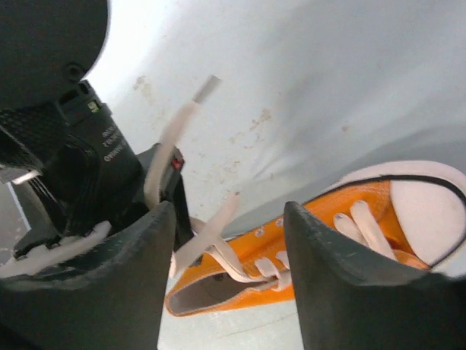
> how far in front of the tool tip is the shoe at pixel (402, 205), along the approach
0.037 meters.
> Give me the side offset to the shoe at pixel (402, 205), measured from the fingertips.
0.116 meters to the right.
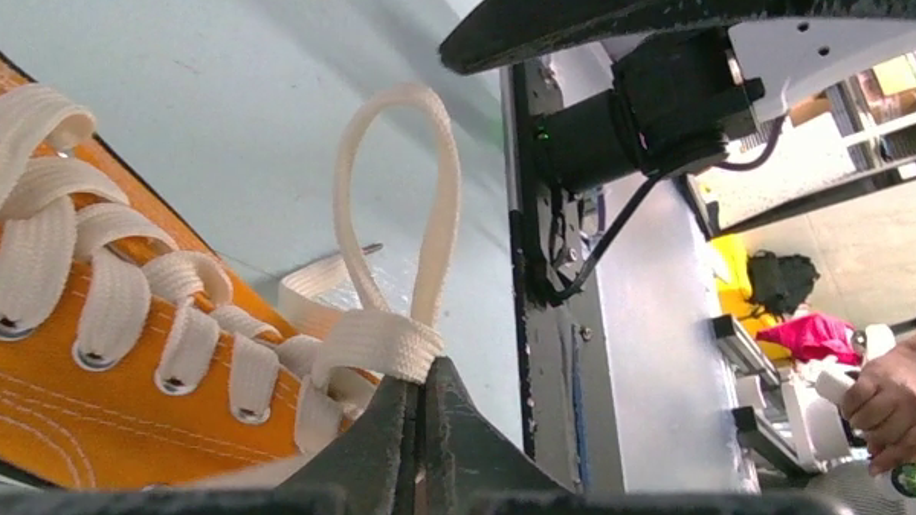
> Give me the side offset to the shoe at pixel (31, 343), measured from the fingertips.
0.074 meters to the left.
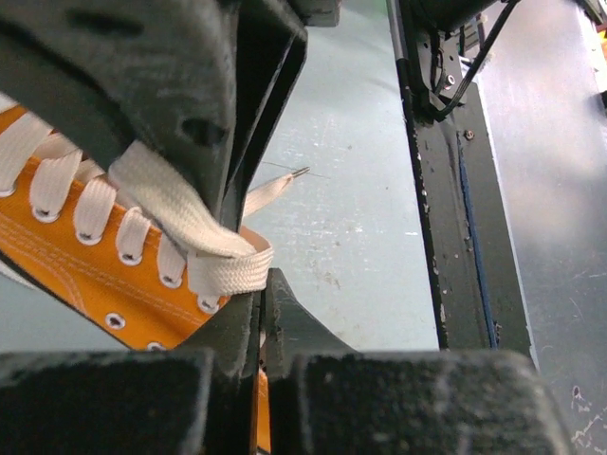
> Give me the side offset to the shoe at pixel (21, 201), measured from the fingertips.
0.088 meters to the left.
